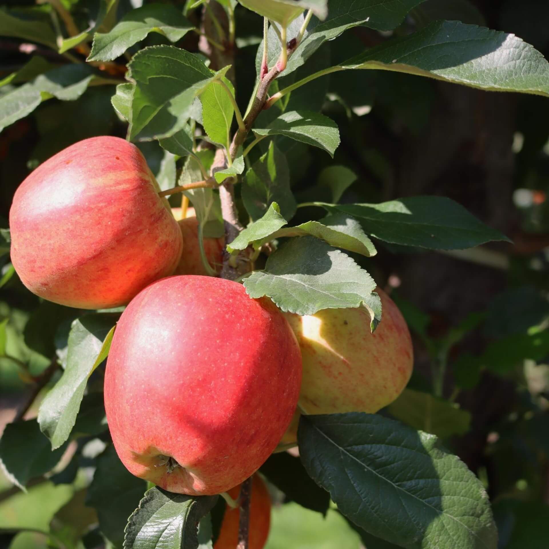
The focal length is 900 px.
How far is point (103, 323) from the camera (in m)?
0.349
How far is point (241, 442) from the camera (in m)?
0.299
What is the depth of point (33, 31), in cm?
44.1
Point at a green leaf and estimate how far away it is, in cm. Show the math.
Pixel: (421, 223)
Endpoints: (319, 205), (508, 239)
Size in pixels = √((508 − 319)² + (239 − 205)²) = 192 px
Actual size ≈ 7.8 cm
Distance = focal length × actual size / size in pixels = 900 × 7.8 / 192 = 36.6 cm
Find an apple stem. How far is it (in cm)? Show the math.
Pixel: (189, 187)
Endpoints: (158, 194), (215, 183)
Size in pixels = √((215 − 158)² + (194 − 183)²) = 58 px
Actual size ≈ 2.2 cm
Distance = focal length × actual size / size in pixels = 900 × 2.2 / 58 = 34.1 cm
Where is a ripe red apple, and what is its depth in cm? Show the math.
Pixel: (200, 384)
Endpoints: (180, 492), (218, 278)
Size in pixels = √((218 − 180)² + (492 − 278)²) = 217 px
Actual size ≈ 7.2 cm
Distance = focal length × actual size / size in pixels = 900 × 7.2 / 217 = 29.9 cm
